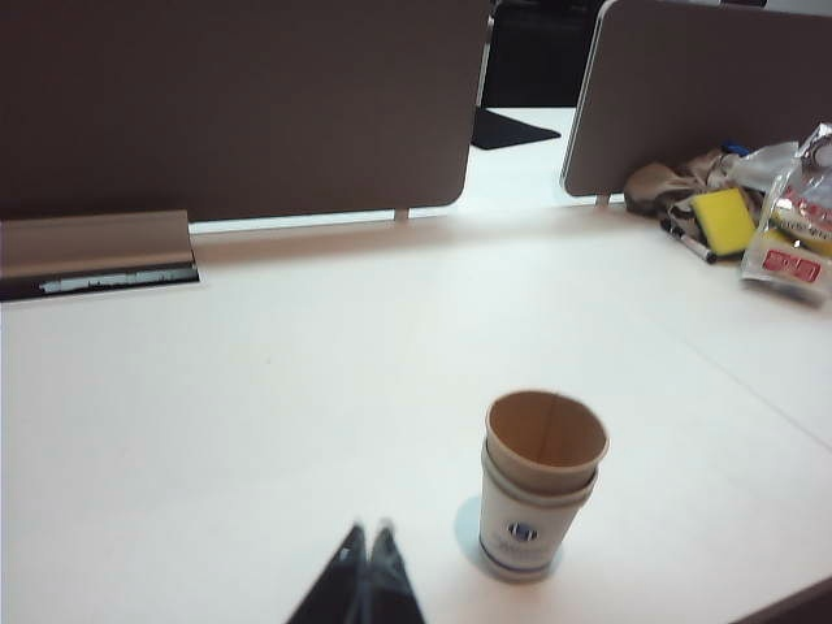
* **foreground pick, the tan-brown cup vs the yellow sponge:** The tan-brown cup
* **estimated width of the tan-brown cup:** 74 millimeters
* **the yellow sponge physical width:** 72 millimeters
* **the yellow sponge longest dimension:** 103 millimeters
